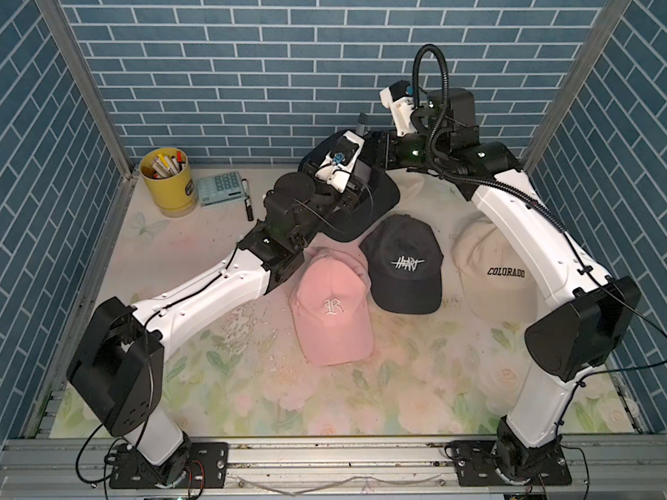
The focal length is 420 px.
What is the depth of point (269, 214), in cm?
58.7
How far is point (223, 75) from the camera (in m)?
1.035
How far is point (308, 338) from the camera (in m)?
0.890
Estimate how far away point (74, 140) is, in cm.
100.5
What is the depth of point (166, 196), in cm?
108.1
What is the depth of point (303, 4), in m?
0.902
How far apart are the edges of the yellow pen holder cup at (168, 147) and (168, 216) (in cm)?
18.0
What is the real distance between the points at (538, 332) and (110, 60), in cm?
102.9
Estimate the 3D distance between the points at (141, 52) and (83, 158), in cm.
30.5
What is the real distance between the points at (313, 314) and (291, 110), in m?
0.541
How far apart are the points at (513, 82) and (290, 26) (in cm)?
57.6
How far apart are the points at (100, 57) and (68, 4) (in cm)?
12.6
